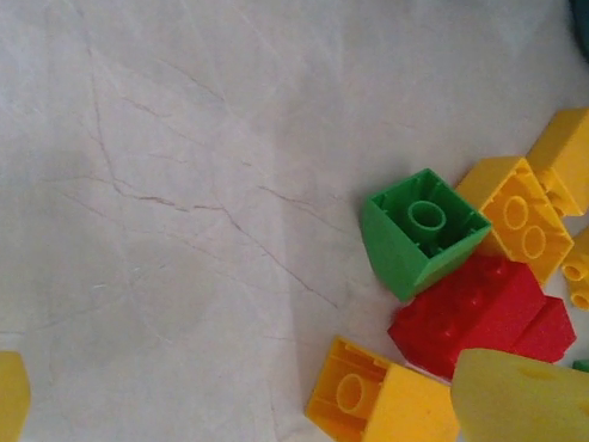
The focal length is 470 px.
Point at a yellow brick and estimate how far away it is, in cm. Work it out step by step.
Location: (501, 185)
Opposite edges: (477, 163), (545, 280)
Apparent size = √((545 − 477)² + (280 − 163)²) = 135 px
Physical size ≈ 5.3 cm
Depth = focal length × physical size / apparent size = 470 × 5.3 / 135 = 18.5 cm
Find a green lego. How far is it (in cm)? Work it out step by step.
Location: (422, 229)
Opposite edges: (374, 270), (454, 191)
Apparent size = √((454 − 374)² + (270 − 191)²) = 112 px
Physical size ≈ 4.1 cm
Depth = focal length × physical size / apparent size = 470 × 4.1 / 112 = 17.2 cm
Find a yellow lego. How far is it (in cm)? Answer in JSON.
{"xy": [387, 412], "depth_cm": 14.5}
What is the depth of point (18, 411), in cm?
9.0
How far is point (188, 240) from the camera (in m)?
0.153
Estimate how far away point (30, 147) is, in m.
0.134
